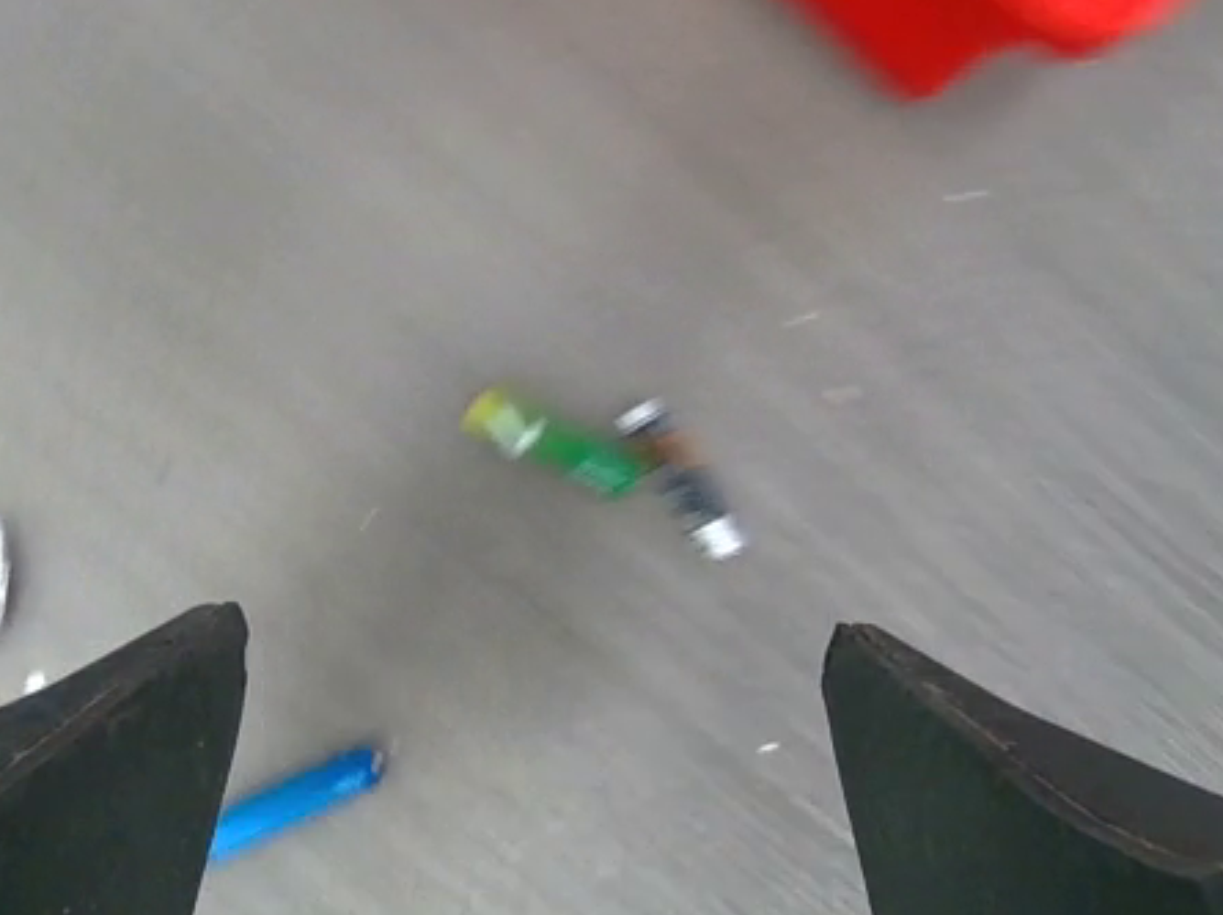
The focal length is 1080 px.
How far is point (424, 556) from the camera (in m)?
0.25
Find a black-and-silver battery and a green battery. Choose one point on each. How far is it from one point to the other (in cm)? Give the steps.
Black-and-silver battery: at (685, 479), depth ≈ 25.3 cm
Green battery: at (586, 454), depth ≈ 24.9 cm
Difference in the image plane ≈ 2.4 cm
Depth difference = 25.3 - 24.9 = 0.4 cm
Total distance = √(difference in the image plane² + depth difference²) = √(2.4² + 0.4²) = 2.4 cm
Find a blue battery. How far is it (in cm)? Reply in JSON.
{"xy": [347, 776], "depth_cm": 24.0}
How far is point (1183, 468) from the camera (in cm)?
28.3
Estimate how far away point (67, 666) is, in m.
0.24
